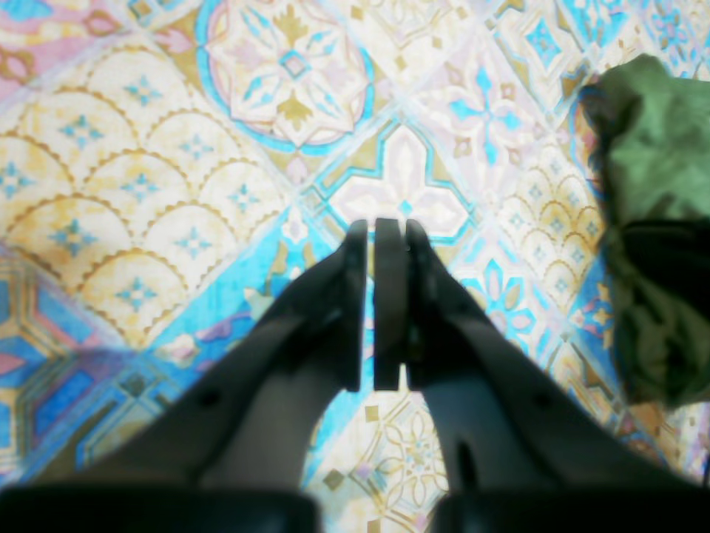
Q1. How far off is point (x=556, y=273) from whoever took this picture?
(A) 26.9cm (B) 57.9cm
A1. A

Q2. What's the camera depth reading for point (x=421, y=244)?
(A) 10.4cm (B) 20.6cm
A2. A

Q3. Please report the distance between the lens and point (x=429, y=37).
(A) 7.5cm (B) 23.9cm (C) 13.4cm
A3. B

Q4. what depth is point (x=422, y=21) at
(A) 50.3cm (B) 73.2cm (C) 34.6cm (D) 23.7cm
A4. D

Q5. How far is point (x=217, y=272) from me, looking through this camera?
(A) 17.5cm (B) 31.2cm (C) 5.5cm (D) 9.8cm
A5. A

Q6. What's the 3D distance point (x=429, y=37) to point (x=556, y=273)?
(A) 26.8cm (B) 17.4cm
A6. B

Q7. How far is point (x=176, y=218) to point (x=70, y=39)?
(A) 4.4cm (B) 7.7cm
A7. B

